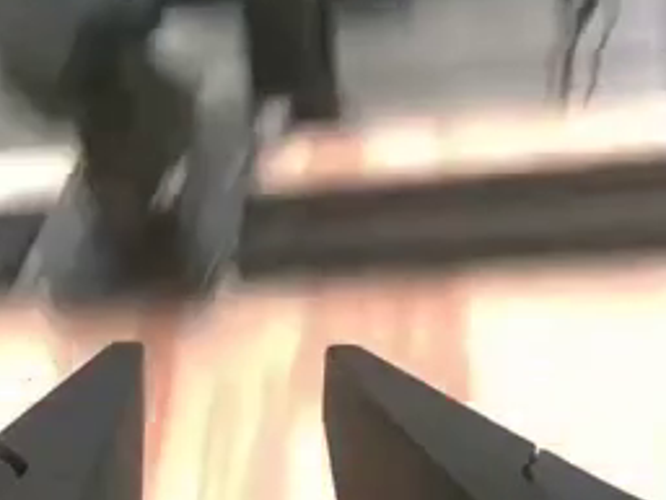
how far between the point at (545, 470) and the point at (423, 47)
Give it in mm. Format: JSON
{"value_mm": 2943}
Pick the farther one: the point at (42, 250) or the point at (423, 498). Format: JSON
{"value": "point at (42, 250)"}
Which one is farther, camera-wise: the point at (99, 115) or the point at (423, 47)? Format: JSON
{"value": "point at (423, 47)"}
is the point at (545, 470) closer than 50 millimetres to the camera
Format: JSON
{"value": false}
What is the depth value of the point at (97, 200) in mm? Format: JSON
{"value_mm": 449}
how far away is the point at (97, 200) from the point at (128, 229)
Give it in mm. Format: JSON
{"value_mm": 24}
